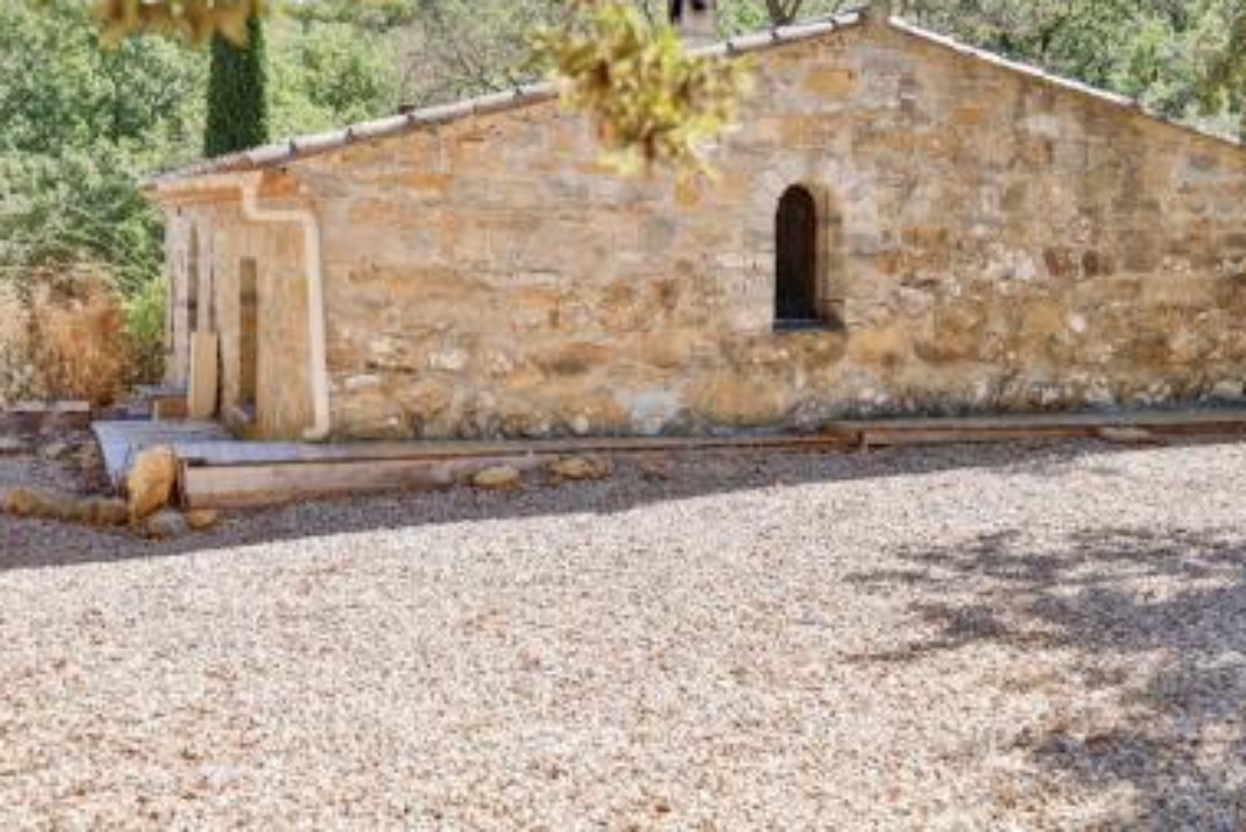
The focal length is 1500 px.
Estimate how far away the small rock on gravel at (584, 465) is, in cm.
942.2
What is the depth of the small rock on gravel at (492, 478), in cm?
918.8
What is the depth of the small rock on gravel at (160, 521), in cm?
839.1
